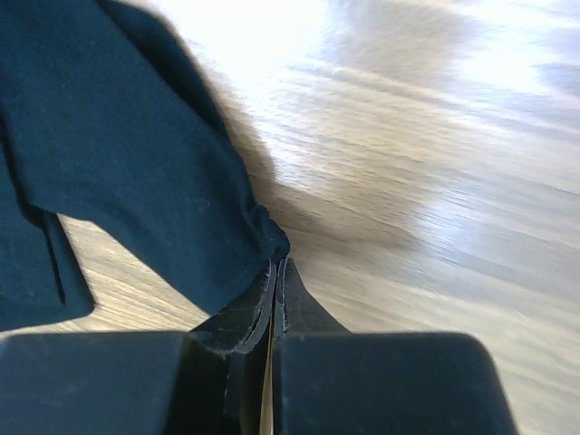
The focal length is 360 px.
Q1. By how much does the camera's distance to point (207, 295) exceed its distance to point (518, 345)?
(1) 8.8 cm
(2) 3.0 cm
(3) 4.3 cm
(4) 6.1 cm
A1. 2

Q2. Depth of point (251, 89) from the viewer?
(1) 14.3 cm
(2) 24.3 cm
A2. 1

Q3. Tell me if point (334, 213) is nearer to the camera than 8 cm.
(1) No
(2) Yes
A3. 1

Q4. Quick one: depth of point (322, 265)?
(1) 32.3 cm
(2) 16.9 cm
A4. 2

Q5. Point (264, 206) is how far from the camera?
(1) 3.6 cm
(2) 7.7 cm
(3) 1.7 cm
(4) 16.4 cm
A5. 4

